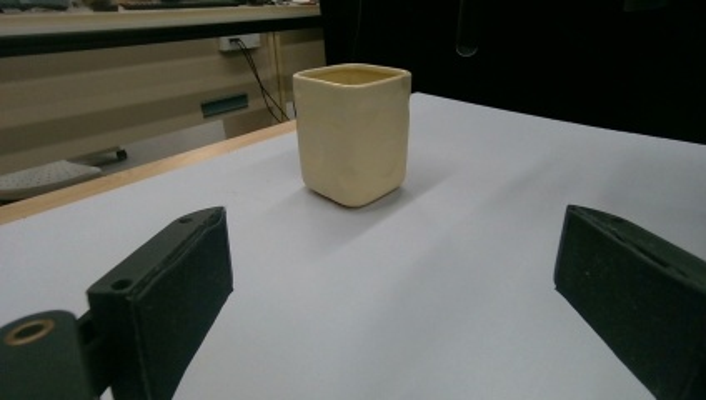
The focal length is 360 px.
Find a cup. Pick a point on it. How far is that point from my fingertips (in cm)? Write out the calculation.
Where the fingertips would meet: at (384, 224), depth ≈ 11.4 cm
Cup: at (352, 95), depth ≈ 26.9 cm
Ahead = object depth - fingertip depth = 26.9 - 11.4 = 15.5 cm
Right of the fingertips ≈ -1.1 cm
Down from the fingertips ≈ -8.5 cm
Total distance = sqrt(ahead^2 + right^2 + down^2) = sqrt(15.5^2 + (-1.1)^2 + (-8.5)^2) = 17.7 cm
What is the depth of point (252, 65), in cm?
151.9
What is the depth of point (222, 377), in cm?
18.4
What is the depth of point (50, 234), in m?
0.299
